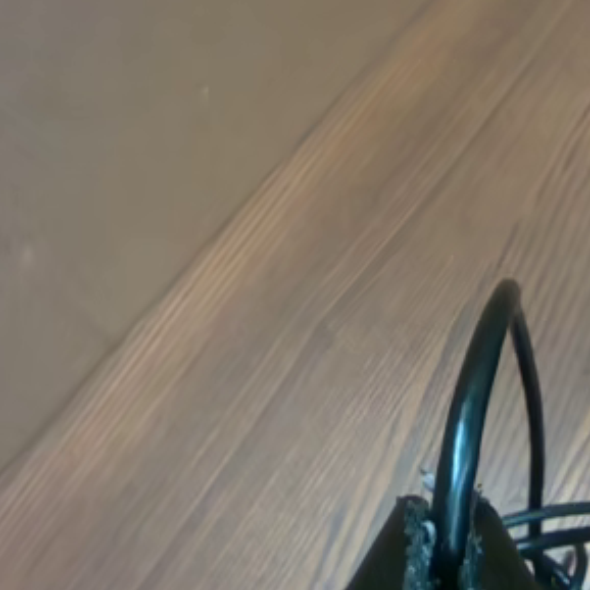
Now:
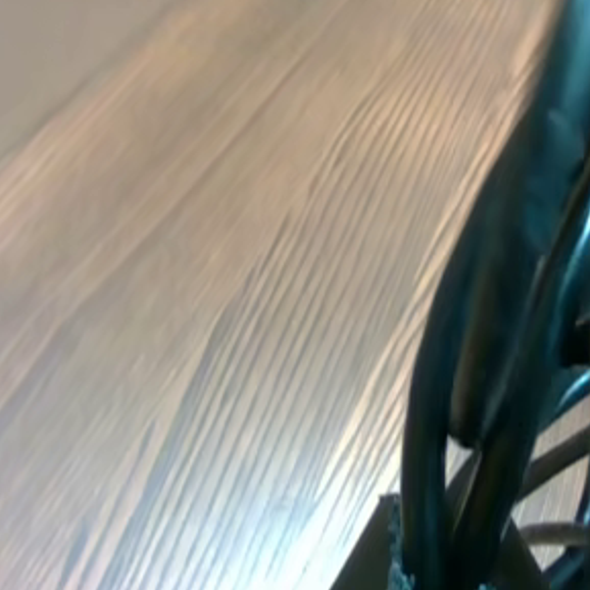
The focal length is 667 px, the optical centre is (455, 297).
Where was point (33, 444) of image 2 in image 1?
[301, 424]
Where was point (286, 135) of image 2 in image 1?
[516, 141]
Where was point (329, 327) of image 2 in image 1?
[561, 331]
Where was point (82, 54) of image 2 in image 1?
[335, 75]
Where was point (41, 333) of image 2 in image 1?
[306, 327]
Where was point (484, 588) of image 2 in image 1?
on the gripper
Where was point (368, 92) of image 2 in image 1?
out of view
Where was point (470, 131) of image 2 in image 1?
out of view
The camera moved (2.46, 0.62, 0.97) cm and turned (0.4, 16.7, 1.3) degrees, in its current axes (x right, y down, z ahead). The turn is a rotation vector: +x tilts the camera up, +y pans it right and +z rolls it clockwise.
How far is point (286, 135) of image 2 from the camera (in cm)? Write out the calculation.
In image 1: (516, 141)
Lens distortion: small
With the camera's turn undone = (516, 141) rotated by (-0.4, -16.7, -1.3) degrees = (316, 144)
Shift in x = 316 - 286 = 30 px
Pixels from centre = 316 - 455 = -139 px
Depth = (focal length * move right - pixels from centre * move ahead) / shift = (667 * 2.46 - (-139) * 0.97) / 30 = (1640.82 - (-134.83)) / 30 = 1775.65 / 30 = 59.2 cm
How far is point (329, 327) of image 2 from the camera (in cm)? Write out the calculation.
In image 1: (561, 331)
Lens distortion: small
With the camera's turn undone = (561, 331) rotated by (-0.4, -16.7, -1.3) degrees = (366, 335)
Shift in x = 366 - 329 = 37 px
Pixels from centre = 366 - 455 = -89 px
Depth = (focal length * move right - pixels from centre * move ahead) / shift = (667 * 2.46 - (-89) * 0.97) / 37 = (1640.82 - (-86.33)) / 37 = 1727.15 / 37 = 46.7 cm
